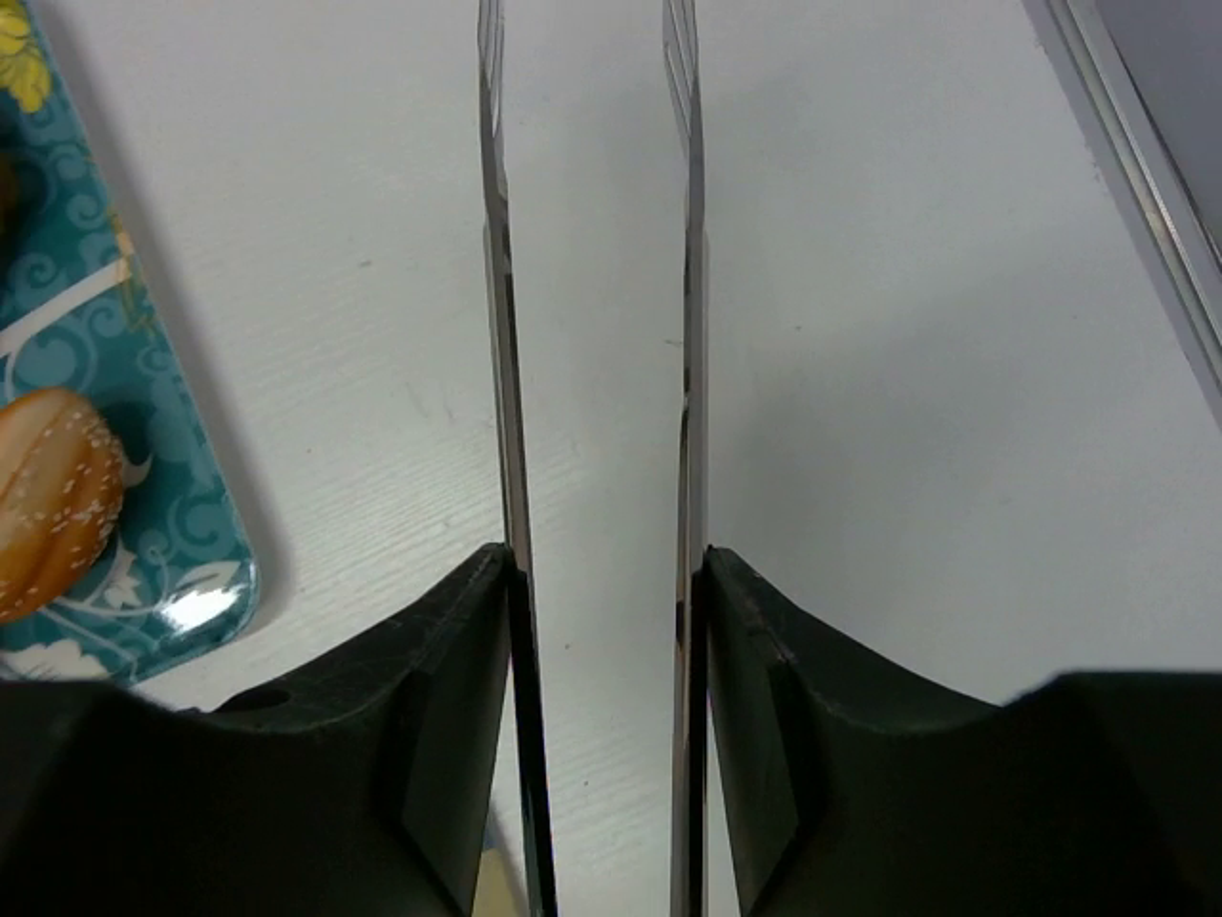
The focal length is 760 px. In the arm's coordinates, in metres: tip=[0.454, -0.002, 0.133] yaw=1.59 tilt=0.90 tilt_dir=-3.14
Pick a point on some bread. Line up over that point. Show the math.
Bread: at (62, 457)
Spot straight below the gripper: (604, 527)
Error right in the image: about -0.173 m
Error up in the image: about 0.025 m
Image right, in the arm's axes = (cos(yaw), sin(yaw)) = (cos(1.59), sin(1.59)) = (-0.019, 1.000)
Image up, in the arm's axes = (-sin(yaw), cos(yaw)) = (-1.000, -0.019)
Move = error right * image right + error up * image up = -0.173 * (-0.019, 1.000) + 0.025 * (-1.000, -0.019) = (-0.022, -0.173) m
Goal = tip + move = (0.454, -0.002) + (-0.022, -0.173) = (0.432, -0.175) m
Length of the move = sqrt((-0.022)^2 + (-0.173)^2) = 0.174 m
Already lined up (within 0.02 m)? 0.174 >= 0.02, so no
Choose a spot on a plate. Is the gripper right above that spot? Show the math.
Plate: at (172, 591)
Spot straight below the gripper: (604, 527)
Error right in the image: about -0.159 m
Error up in the image: about -0.023 m
Image right, in the arm's axes = (cos(yaw), sin(yaw)) = (cos(1.59), sin(1.59)) = (-0.019, 1.000)
Image up, in the arm's axes = (-sin(yaw), cos(yaw)) = (-1.000, -0.019)
Move = error right * image right + error up * image up = -0.159 * (-0.019, 1.000) + (-0.023) * (-1.000, -0.019) = (0.026, -0.159) m
Goal = tip + move = (0.454, -0.002) + (0.026, -0.159) = (0.480, -0.161) m
Length of the move = sqrt(0.026^2 + (-0.159)^2) = 0.161 m
Lined up (within 0.02 m)? 0.161 >= 0.02, so no
